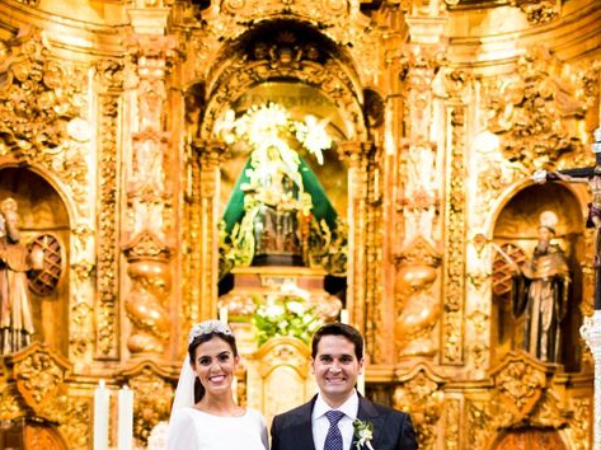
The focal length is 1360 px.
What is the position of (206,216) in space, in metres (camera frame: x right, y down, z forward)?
(-1.18, -0.10, 17.09)

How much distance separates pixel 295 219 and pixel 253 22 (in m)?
2.54

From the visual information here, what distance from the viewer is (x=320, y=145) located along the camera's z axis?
17507mm

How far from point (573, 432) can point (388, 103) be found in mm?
4545

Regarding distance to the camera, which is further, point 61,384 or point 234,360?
point 61,384

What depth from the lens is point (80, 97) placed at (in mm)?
16456

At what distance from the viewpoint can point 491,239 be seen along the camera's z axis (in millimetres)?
16517

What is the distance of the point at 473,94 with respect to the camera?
1675cm

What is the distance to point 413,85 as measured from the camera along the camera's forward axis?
1598cm

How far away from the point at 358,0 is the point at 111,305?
4.83 metres

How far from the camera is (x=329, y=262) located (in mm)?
17521

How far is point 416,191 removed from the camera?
1587 cm

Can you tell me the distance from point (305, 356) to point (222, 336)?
31.6ft

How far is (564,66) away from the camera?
1609cm

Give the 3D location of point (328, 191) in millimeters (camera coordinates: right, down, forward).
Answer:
(371, -447, 18043)

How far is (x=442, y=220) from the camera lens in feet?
52.9

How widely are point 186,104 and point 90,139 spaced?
1246 mm

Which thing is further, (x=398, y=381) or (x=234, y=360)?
(x=398, y=381)

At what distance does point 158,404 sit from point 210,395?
9358 millimetres

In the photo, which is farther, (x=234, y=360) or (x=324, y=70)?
(x=324, y=70)

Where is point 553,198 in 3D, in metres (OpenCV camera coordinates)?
(3.08, -0.32, 16.57)
